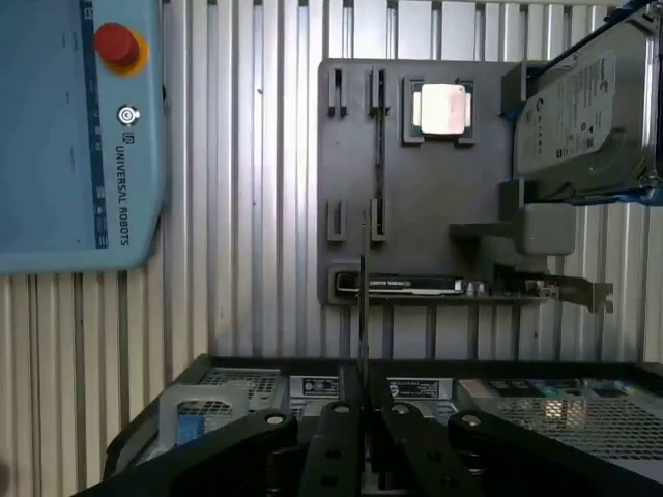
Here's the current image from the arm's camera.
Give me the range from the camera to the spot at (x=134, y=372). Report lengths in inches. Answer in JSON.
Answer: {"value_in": 14.3}
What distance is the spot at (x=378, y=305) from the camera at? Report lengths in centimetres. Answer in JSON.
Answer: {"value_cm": 37.3}
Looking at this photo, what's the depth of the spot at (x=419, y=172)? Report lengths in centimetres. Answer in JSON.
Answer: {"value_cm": 35.8}
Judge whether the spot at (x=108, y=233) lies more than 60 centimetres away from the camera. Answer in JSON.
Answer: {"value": false}
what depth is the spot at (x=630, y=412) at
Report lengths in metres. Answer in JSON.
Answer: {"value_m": 0.296}
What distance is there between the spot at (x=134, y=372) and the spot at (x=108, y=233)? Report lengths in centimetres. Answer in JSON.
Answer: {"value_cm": 12.9}
